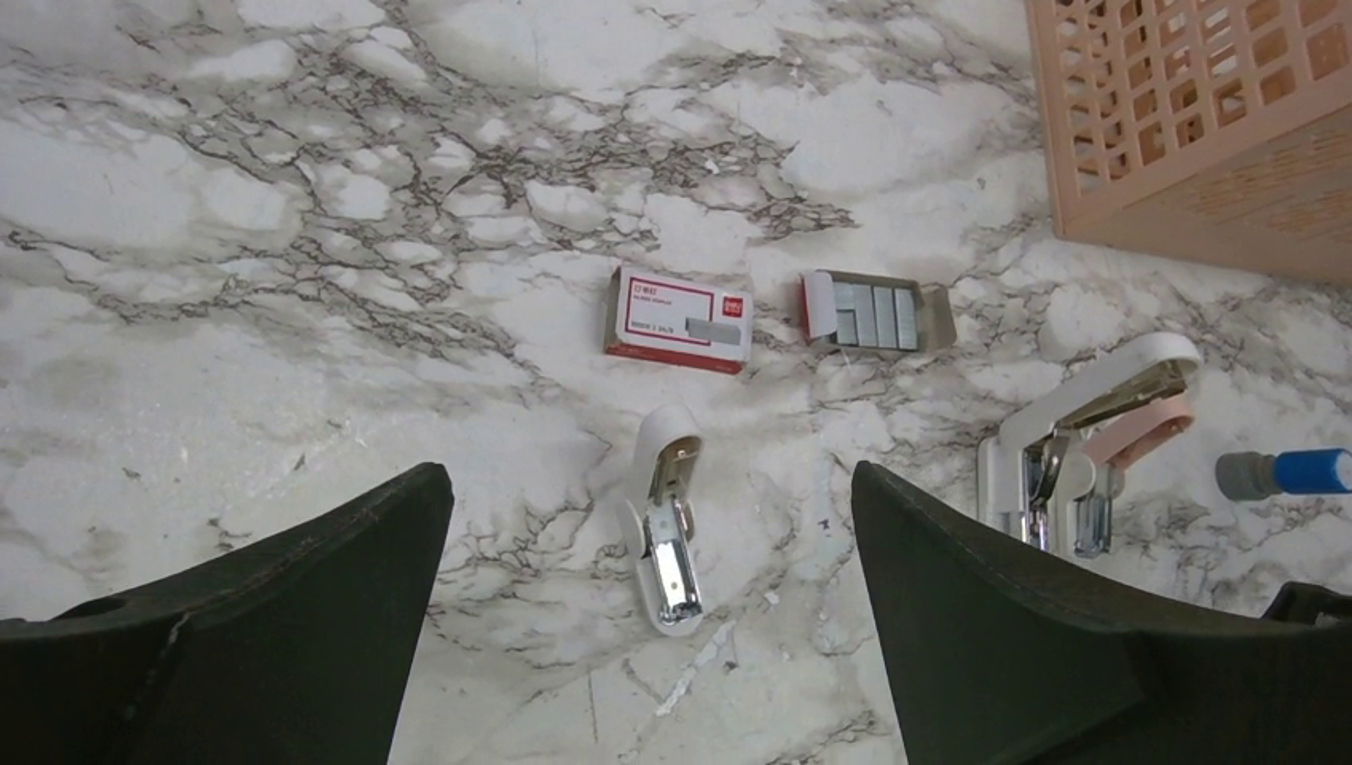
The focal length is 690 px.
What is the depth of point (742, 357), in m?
0.332
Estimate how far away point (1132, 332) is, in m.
0.455
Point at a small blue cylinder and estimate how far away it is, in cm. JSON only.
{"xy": [1311, 470], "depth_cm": 41.1}
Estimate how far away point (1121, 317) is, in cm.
45.4
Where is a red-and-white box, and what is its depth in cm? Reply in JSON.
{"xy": [678, 322], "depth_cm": 32.4}
